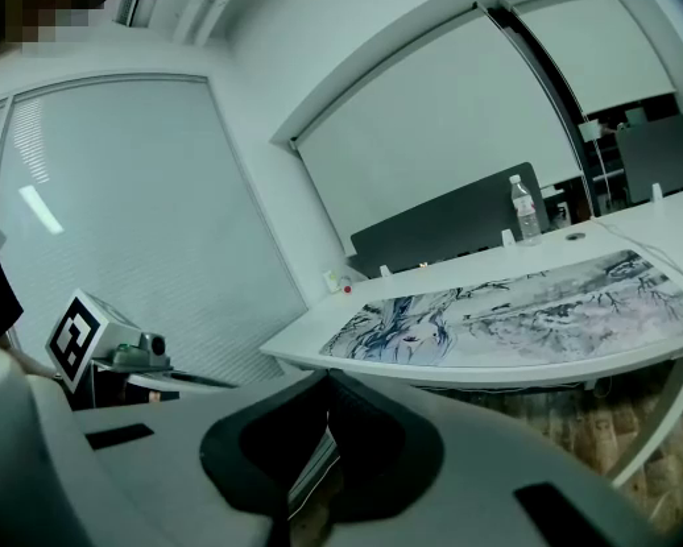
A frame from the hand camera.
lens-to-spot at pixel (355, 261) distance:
137.5 centimeters
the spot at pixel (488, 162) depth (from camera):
66.6 centimeters
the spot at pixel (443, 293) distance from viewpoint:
53.8 centimeters
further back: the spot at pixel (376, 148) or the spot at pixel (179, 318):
The spot at pixel (376, 148)
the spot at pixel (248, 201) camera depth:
91.7 centimeters
